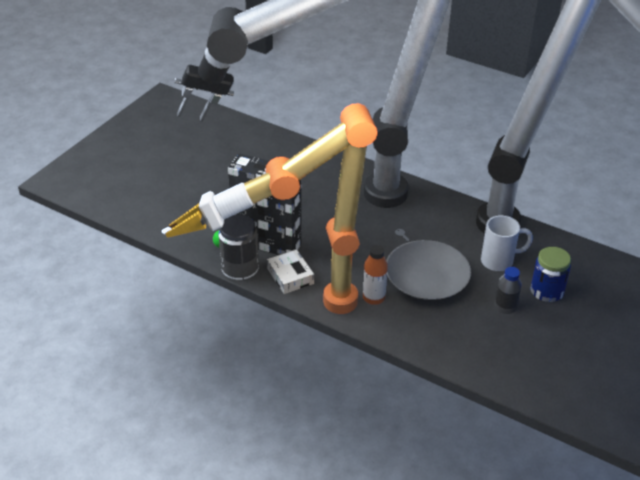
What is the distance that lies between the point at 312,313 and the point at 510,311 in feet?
1.373

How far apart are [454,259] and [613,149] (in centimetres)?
181.6

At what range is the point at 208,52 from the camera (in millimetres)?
1954

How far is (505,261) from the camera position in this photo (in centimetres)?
209.0

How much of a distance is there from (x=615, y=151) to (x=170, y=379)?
1.948 metres

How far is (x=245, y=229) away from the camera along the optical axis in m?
2.014

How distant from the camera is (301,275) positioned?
2049mm

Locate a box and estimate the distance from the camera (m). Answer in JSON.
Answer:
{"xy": [290, 271], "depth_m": 2.058}

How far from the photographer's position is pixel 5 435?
8.679 feet

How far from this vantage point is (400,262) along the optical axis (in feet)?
6.903

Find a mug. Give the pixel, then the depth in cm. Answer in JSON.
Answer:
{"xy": [502, 242], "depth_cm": 205.1}

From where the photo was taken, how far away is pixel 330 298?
1.992m

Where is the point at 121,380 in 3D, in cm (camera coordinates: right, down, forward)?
(-58.5, 41.4, 279.5)

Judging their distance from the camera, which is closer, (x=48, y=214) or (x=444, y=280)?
(x=444, y=280)

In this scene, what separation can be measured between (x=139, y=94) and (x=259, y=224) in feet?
6.590

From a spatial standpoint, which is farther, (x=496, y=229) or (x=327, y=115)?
(x=327, y=115)

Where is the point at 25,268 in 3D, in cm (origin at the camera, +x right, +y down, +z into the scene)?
(-97.7, 9.4, 314.7)

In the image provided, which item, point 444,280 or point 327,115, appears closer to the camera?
point 444,280

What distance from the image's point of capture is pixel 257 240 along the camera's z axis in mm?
2054
